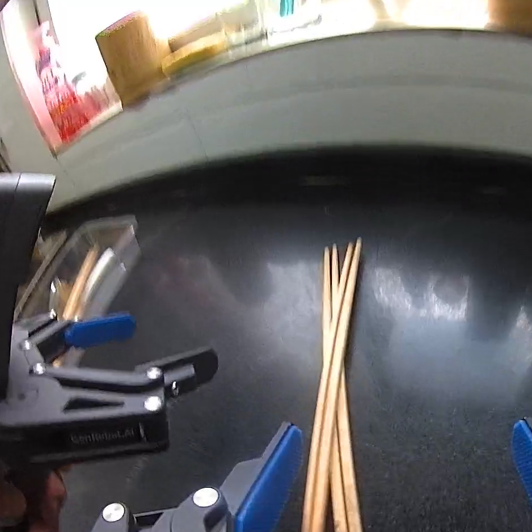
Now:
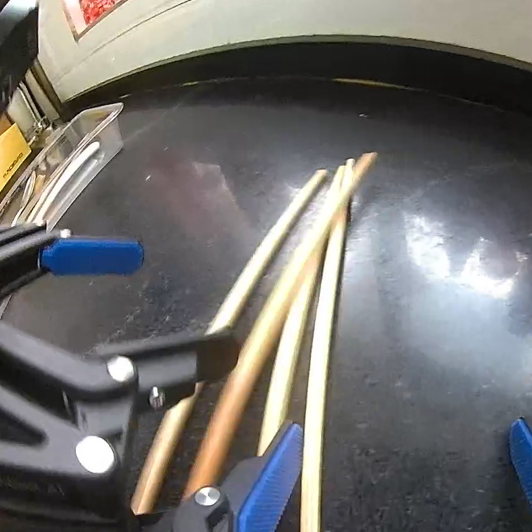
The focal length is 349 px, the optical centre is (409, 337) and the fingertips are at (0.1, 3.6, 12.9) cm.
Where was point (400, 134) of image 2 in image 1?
[361, 213]
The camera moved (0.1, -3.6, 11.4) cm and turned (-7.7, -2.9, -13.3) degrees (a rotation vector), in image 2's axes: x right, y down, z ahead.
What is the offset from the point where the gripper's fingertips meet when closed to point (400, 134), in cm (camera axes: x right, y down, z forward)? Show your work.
In image 1: (361, 213)
Lens distortion: too large to triangulate
Depth by eye: about 19.4 cm
Right of the camera: about -0.6 cm
Down from the camera: about -12.9 cm
Offset = (right, down, depth) - fingertips = (-0.6, -12.9, 19.4) - (0.1, 3.6, 12.9) = (-0.7, -16.5, 6.5) cm
Would the fingertips close on that exact spot? no
